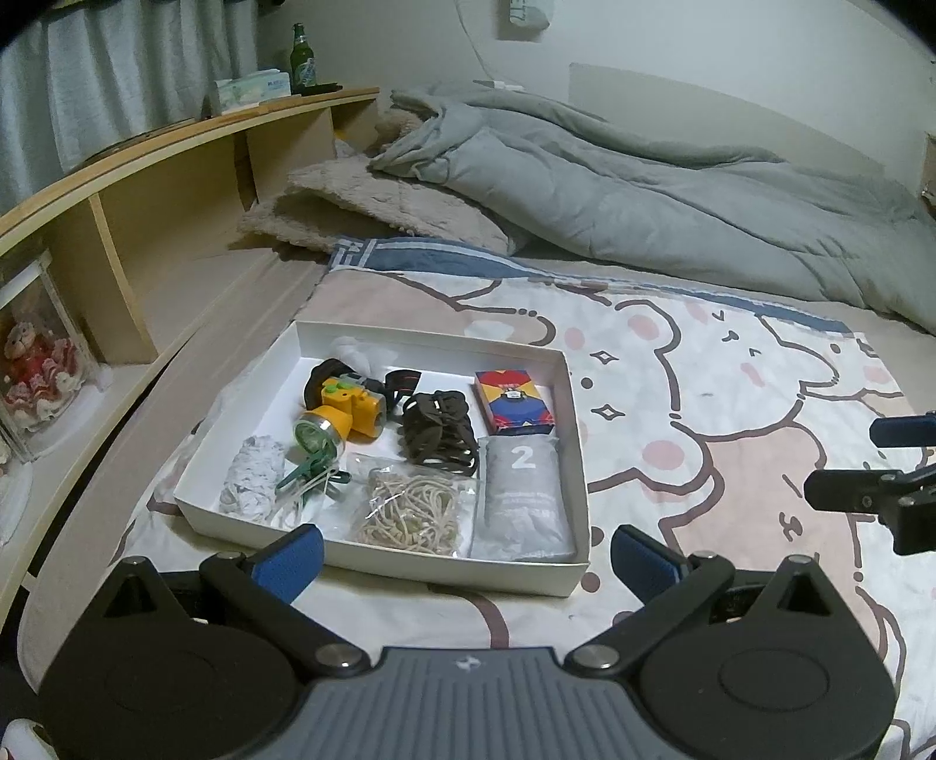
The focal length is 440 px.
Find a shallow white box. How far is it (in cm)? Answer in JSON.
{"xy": [268, 404], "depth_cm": 43.8}
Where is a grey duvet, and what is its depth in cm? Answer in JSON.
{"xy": [736, 217], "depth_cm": 70.4}
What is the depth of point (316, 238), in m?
0.708
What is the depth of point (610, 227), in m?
0.726
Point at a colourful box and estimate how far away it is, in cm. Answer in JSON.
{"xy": [515, 410], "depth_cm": 43.8}
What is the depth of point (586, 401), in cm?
48.4
